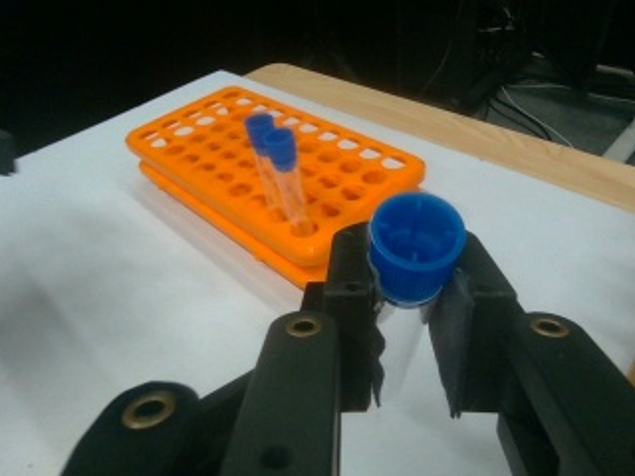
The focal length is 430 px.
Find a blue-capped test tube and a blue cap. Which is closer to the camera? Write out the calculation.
Blue-capped test tube: at (280, 149), depth: about 22.0 cm
Blue cap: at (415, 227), depth: about 9.1 cm
Compare the depths: 9.1 < 22.0
Answer: blue cap
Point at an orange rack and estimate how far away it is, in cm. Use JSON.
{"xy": [193, 149], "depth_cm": 35.0}
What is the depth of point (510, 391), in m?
0.07
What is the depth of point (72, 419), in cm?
23.8
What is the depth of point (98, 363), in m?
0.26
